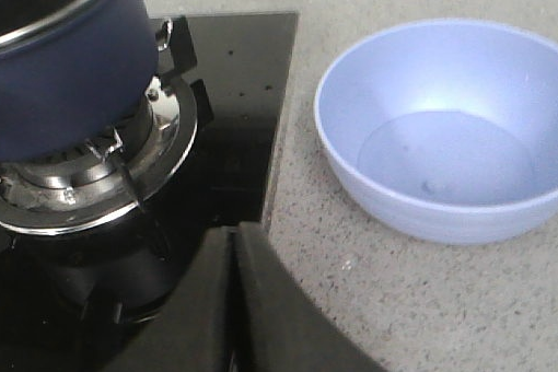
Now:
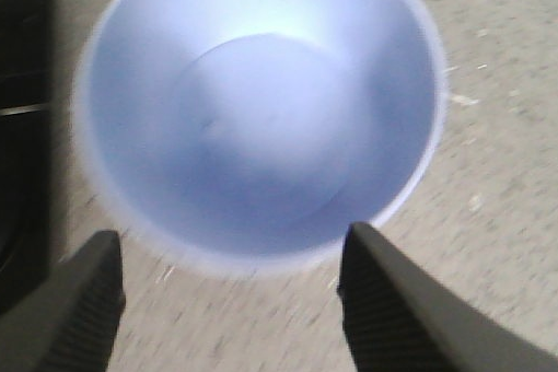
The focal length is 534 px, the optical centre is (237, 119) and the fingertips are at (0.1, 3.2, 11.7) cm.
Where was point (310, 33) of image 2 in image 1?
[490, 111]
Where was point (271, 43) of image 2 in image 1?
[456, 117]
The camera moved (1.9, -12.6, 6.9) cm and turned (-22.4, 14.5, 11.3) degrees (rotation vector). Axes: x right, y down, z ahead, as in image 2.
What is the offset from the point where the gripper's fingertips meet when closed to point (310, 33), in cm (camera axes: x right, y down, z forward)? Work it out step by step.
Same point in image 1: (490, 111)
Lens distortion: small
Without the rotation = (490, 111) rotated by (22.4, -14.5, -11.3) degrees = (328, -139)
Parallax in y = -139 - 33 = -172 px
Pixels from centre = -139 - 119 = -258 px
Depth = (focal length * move down - pixels from centre * move ahead) / parallax = (534 * (-12.6) - (-258) * 6.9) / (-172) = (-6728.4 - (-1780.2)) / (-172) = -4948.2 / (-172) = 28.8 cm
Right of the camera = (x - centre x) * depth / focal length = (310 - 237) * 28.8 / 534 = 3.9 cm
Down from the camera = (y - centre y) * depth / focal length = (33 - 119) * 28.8 / 534 = -4.6 cm
Offset = (right, down, depth) - fingertips = (3.9, -4.6, 28.8) - (0.1, 3.2, 11.7) = (3.8, -7.8, 17.1) cm
Would the fingertips close on that exact spot? no
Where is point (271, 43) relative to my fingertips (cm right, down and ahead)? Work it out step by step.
Same point in image 1: (456, 117)
Lens distortion: small
Without the rotation = (456, 117) rotated by (22.4, -14.5, -11.3) degrees = (296, -128)
Parallax in y = -128 - 43 = -171 px
Pixels from centre = -128 - 119 = -247 px
Depth = (focal length * move down - pixels from centre * move ahead) / parallax = (534 * (-12.6) - (-247) * 6.9) / (-171) = (-6728.4 - (-1704.3)) / (-171) = -5024.1 / (-171) = 29.4 cm
Right of the camera = (x - centre x) * depth / focal length = (271 - 237) * 29.4 / 534 = 1.9 cm
Down from the camera = (y - centre y) * depth / focal length = (43 - 119) * 29.4 / 534 = -4.2 cm
Offset = (right, down, depth) - fingertips = (1.9, -4.2, 29.4) - (0.1, 3.2, 11.7) = (1.8, -7.4, 17.7) cm
Would the fingertips close on that exact spot? no
